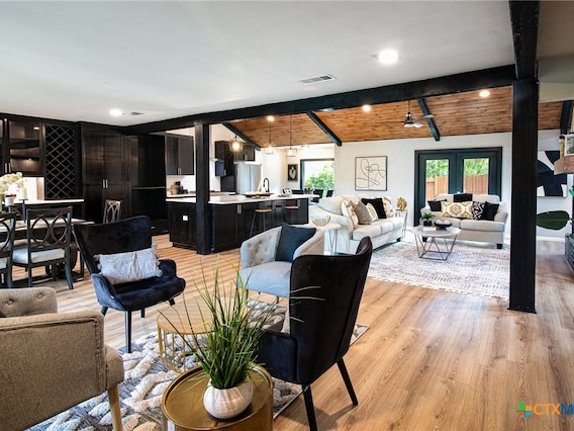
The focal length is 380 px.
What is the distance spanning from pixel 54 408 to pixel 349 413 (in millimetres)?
1498

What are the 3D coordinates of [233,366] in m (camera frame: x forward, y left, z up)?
(1.35, 0.19, -0.54)

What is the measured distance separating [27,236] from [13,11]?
97.3 inches

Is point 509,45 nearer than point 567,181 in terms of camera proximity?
Yes

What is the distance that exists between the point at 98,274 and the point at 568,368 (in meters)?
3.52

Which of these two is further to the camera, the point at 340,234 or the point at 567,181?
the point at 567,181

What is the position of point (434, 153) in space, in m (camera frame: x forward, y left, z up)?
(9.59, -3.71, 1.57)

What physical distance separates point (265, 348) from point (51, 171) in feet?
22.6

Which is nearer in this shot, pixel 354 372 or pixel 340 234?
pixel 354 372

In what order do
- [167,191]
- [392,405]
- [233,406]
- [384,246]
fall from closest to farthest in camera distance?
[233,406] → [392,405] → [384,246] → [167,191]

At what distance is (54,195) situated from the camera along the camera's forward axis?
7.11 metres

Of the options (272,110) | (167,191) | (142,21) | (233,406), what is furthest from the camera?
(167,191)

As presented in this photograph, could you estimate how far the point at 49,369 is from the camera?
1.51 m

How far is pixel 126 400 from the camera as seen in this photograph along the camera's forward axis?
2206 millimetres

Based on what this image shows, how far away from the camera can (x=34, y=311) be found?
6.99ft

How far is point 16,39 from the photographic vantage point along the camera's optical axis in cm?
299

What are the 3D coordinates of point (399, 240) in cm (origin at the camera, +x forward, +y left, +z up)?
(808, -240, -53)

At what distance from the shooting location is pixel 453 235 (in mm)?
6059

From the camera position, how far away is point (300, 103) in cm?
540

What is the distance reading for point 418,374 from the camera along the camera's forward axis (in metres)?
2.60

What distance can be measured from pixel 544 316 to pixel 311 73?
3380mm

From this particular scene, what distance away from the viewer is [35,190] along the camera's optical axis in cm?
697

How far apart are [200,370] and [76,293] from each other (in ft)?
11.1
